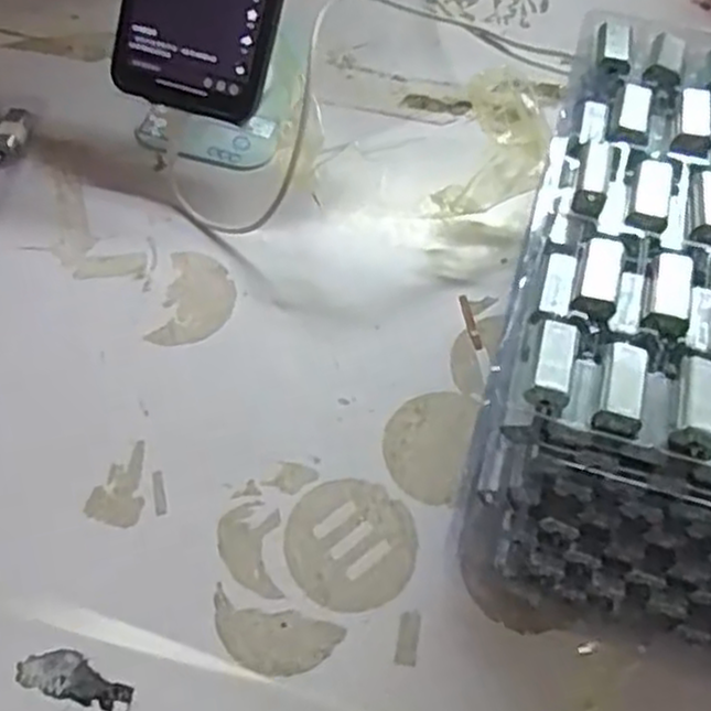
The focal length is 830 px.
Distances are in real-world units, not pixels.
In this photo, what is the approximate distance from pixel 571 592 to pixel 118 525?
18.8cm

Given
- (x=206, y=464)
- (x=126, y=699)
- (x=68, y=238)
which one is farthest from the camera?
(x=68, y=238)

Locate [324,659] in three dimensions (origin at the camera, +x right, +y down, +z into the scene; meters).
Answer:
(-0.013, 0.117, 0.335)

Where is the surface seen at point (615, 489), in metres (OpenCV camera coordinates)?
(0.090, 0.046, 0.298)

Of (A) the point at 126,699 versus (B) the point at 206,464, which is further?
(B) the point at 206,464

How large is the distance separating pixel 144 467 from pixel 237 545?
5.4cm

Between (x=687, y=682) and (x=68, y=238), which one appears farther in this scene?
(x=68, y=238)

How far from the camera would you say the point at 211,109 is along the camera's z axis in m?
0.422

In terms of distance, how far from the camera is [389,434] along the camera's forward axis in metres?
0.380

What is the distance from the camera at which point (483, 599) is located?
0.342 metres

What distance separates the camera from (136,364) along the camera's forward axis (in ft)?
1.297

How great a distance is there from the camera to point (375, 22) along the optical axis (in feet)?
1.666

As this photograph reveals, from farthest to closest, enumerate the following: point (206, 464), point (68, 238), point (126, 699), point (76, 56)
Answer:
point (76, 56), point (68, 238), point (206, 464), point (126, 699)

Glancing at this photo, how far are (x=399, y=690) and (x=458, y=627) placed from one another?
33 mm

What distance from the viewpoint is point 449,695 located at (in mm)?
329

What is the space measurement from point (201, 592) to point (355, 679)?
2.77 inches

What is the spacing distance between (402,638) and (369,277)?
0.572 feet

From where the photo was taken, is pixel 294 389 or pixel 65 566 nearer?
pixel 65 566

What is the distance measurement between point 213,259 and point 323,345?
77 mm

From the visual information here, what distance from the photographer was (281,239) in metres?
0.437

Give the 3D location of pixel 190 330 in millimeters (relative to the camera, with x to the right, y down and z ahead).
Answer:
(-81, -13, 403)

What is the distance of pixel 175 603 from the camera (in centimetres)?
34.4

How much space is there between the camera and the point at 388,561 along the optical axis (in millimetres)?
355
